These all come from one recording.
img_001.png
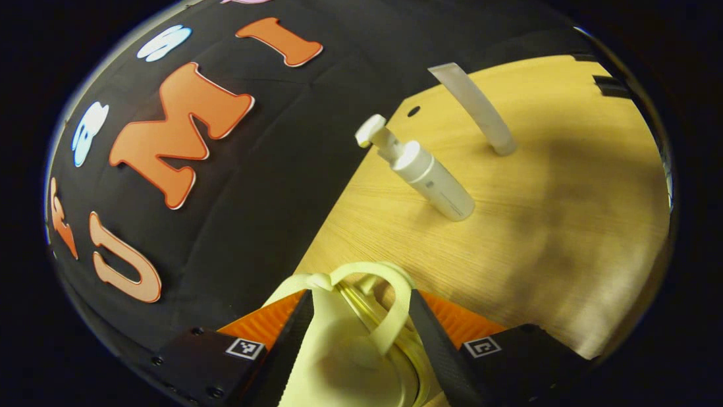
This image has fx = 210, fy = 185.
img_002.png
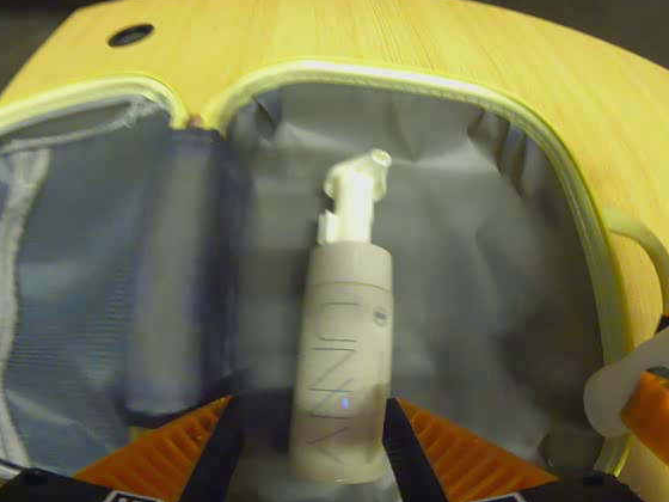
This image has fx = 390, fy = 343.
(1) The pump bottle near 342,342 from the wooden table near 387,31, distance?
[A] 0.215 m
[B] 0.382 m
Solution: [B]
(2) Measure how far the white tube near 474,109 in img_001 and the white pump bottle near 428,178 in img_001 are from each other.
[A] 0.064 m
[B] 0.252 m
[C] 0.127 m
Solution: [C]
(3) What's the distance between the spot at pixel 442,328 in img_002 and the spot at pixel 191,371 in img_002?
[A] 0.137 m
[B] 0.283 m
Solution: [A]
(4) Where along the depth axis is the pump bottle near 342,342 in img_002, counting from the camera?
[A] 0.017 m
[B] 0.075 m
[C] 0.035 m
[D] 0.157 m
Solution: [D]
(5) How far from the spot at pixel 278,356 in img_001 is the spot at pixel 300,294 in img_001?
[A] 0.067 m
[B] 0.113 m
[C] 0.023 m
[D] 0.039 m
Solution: [A]
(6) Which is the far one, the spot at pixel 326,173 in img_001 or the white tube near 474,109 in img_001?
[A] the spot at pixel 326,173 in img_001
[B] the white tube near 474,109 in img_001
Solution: [A]
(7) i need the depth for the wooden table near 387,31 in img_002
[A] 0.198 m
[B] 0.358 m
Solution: [B]
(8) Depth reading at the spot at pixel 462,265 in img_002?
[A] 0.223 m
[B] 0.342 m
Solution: [A]
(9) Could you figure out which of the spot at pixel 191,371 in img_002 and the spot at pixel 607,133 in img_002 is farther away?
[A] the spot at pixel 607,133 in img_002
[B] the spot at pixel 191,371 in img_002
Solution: [A]
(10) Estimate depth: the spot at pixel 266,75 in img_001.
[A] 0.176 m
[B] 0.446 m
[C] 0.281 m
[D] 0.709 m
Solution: [B]
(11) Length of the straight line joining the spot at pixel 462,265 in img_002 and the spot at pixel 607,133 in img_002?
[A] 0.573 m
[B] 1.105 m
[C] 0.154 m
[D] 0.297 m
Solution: [D]
